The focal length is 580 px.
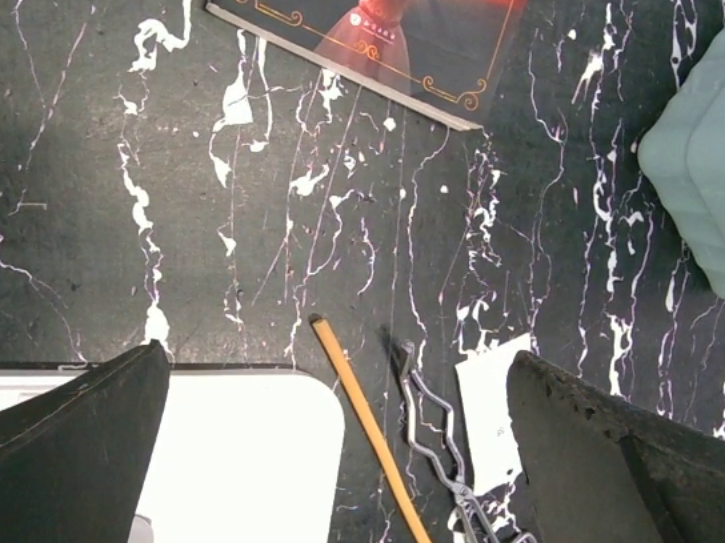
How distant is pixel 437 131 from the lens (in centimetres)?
31.1

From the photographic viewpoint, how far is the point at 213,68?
0.250 m

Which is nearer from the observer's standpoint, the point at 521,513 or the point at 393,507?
the point at 393,507

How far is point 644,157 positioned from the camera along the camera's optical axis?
1.249 feet

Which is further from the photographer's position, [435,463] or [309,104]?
[435,463]

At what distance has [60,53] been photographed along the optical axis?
0.221 metres

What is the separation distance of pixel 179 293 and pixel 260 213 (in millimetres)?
53

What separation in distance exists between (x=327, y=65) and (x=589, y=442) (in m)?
0.218

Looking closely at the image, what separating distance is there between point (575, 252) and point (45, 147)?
30.6 cm

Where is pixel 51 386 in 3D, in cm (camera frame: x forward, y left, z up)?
(22.9, 12.7, -4.7)

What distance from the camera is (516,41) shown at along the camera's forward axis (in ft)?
1.071

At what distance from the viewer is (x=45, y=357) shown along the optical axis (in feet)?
0.772

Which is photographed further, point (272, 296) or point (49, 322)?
point (272, 296)

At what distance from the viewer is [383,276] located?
12.18 inches

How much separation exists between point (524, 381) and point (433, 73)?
0.196 m

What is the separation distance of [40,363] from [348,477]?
172 millimetres

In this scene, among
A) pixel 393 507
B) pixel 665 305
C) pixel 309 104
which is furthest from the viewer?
pixel 665 305

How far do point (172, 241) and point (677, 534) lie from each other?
223 millimetres

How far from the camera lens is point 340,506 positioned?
321 millimetres

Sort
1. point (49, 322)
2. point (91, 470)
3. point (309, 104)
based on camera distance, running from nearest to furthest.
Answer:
1. point (91, 470)
2. point (49, 322)
3. point (309, 104)

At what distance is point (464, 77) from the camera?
11.53 inches

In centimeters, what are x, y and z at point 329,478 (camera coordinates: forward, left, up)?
(30.2, 1.7, -11.0)

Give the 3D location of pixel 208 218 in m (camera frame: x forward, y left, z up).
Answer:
(0.259, 0.070, 0.024)
